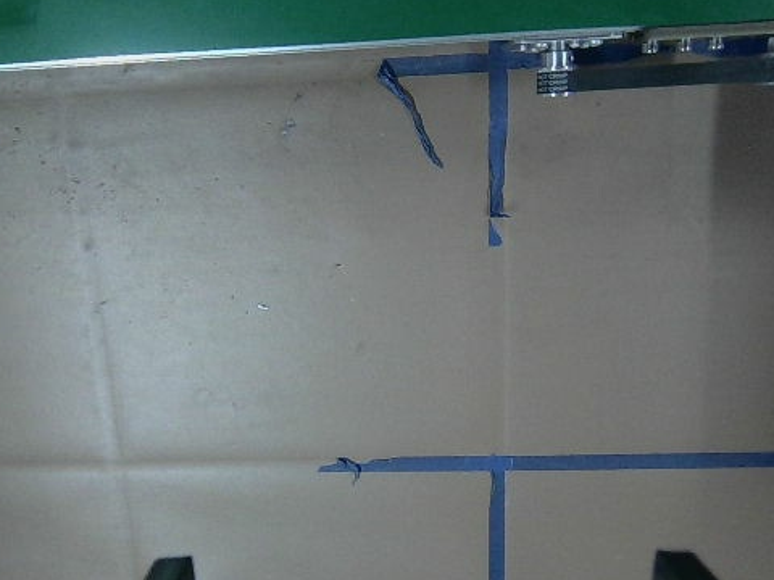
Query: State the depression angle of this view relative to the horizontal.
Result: about 76 deg
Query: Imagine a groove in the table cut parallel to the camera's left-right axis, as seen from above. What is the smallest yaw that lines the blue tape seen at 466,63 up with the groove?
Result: about 2 deg
